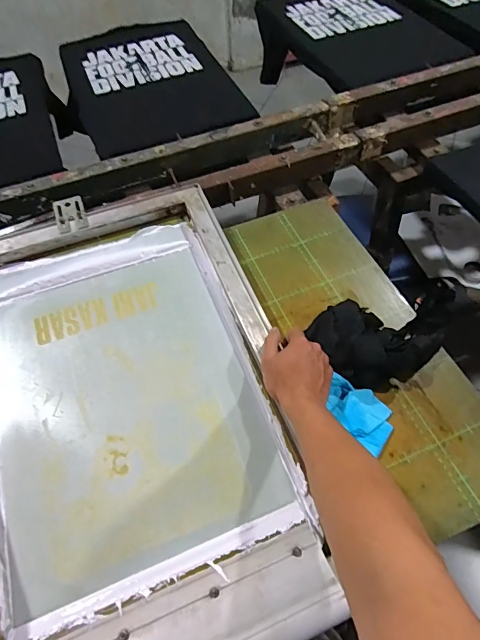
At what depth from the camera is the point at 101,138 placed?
41.64 inches

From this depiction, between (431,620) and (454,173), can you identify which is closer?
(431,620)

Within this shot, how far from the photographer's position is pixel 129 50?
1171 millimetres

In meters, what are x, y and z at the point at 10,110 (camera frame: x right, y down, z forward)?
(-0.594, -0.541, 1.025)

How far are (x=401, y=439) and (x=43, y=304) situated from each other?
58.3 centimetres

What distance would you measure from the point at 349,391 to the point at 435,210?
139.8 cm

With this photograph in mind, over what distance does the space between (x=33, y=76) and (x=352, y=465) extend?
131.2 centimetres

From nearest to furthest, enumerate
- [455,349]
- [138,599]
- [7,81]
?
[138,599] → [7,81] → [455,349]

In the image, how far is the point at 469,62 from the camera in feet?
3.139

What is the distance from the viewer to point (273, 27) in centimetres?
124.9

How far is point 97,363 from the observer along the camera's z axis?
0.605m

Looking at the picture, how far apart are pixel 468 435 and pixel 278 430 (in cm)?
26.0

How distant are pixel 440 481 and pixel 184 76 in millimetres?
1135

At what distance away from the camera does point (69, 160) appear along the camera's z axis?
123.4 cm

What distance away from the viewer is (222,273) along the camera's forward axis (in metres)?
0.658

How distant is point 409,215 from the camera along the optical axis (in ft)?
4.881

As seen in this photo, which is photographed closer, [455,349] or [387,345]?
[387,345]

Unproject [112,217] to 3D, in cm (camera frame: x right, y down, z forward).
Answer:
(-23.2, -18.6, 72.0)

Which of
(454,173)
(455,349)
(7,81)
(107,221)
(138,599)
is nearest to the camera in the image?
(138,599)

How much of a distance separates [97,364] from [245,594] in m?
0.365

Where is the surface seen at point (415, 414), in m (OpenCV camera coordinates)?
(0.249, 0.134, 0.562)

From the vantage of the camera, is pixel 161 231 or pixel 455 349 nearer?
pixel 161 231

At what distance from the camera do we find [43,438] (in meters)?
0.543
